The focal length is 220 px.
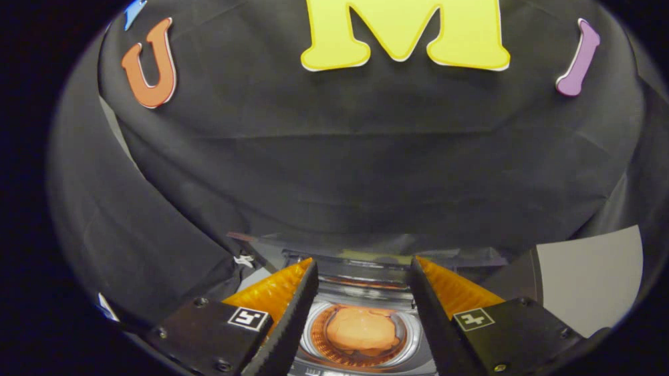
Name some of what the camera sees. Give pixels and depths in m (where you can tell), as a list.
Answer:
- small square black-and-white marker (248,318): 0.070 m
- washing machine drum (402,350)

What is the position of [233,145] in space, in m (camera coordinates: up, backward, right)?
(0.129, -0.540, -0.284)

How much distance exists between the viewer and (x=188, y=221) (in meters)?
0.82

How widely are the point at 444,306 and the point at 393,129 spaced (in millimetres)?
396

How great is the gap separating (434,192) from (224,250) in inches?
43.22

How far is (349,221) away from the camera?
0.77 m

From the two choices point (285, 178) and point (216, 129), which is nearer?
point (216, 129)

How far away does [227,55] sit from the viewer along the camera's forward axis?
1.033 ft

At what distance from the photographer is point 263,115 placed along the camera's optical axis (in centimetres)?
44.2

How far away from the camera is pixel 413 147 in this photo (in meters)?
0.44

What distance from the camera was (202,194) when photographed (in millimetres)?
813

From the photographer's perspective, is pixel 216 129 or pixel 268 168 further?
pixel 268 168

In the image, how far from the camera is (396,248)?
2.960 ft

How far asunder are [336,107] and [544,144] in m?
0.52

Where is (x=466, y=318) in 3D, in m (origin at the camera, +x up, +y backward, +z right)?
(-0.065, -0.061, 0.051)

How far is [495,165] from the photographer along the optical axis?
0.43 m

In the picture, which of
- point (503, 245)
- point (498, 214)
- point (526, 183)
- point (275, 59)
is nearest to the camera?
point (275, 59)

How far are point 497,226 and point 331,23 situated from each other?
2.962 feet
